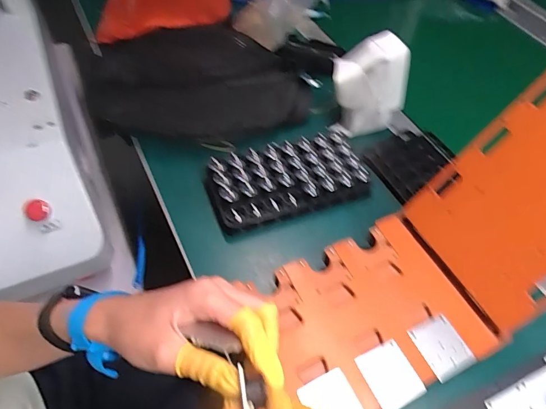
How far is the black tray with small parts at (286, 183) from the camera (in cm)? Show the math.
Edges: (209, 201), (359, 158)
Actual span ≈ 19.6 cm
Span in the image = √((359 − 209)² + (201 − 158)²) = 156 px
Focal length ≈ 390 px
Distance = focal length × actual span ÷ span in the image = 390 × 19.6 ÷ 156 = 49.0 cm
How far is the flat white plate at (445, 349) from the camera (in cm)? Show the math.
Edges: (424, 321), (459, 372)
Actual span ≈ 5.9 cm
Span in the image = √((459 − 424)² + (372 − 321)²) = 62 px
Distance = focal length × actual span ÷ span in the image = 390 × 5.9 ÷ 62 = 37.1 cm
